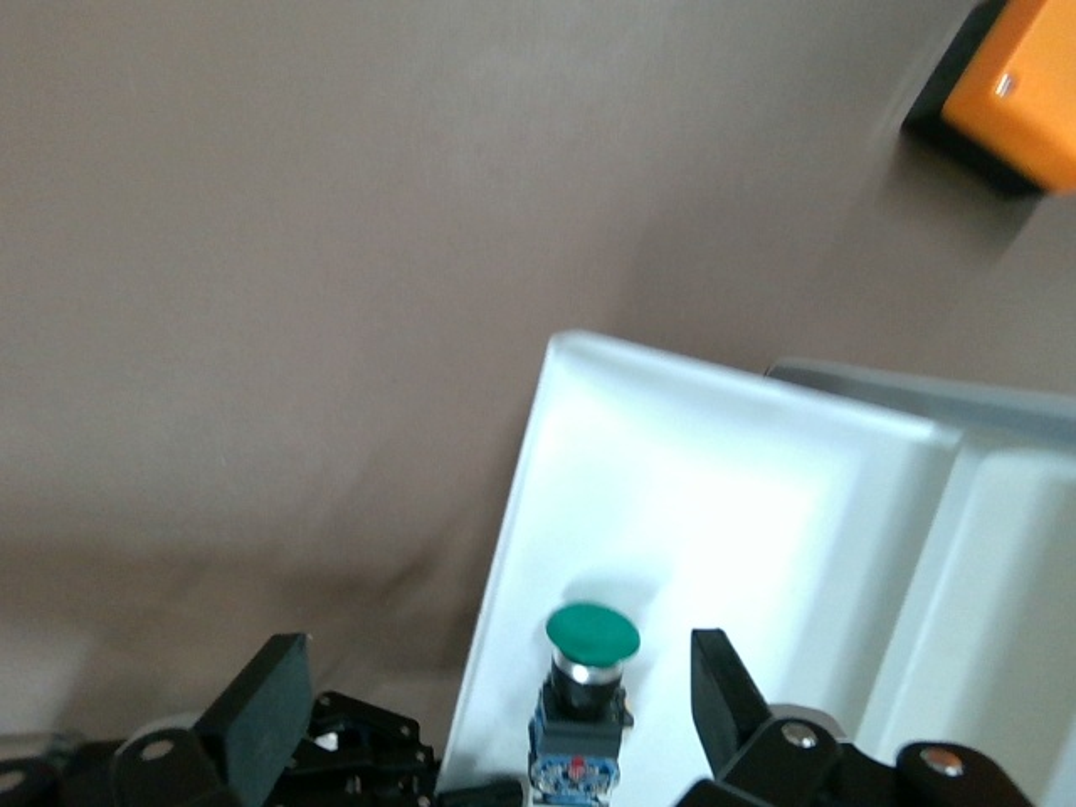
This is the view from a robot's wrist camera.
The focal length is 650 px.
### I need the width of the button. Give it in metres.
0.035 metres

### Estimate the true distance between the drawer at (496, 698) and the button at (589, 639). Give it in metres.
0.052 metres

